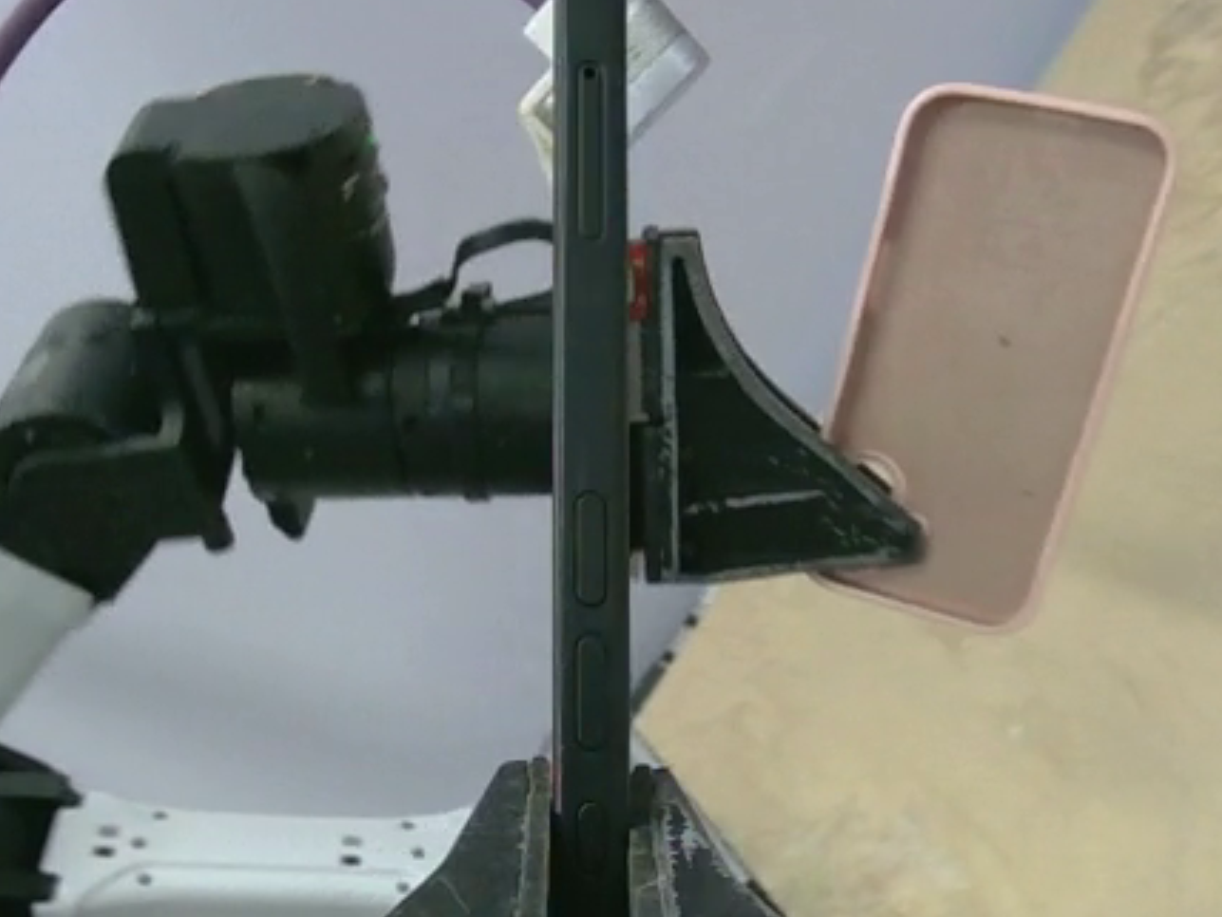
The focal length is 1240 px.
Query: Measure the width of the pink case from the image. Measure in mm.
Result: 75 mm
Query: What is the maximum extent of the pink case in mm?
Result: 148 mm
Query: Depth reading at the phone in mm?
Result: 124 mm
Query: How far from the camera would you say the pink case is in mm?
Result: 358 mm
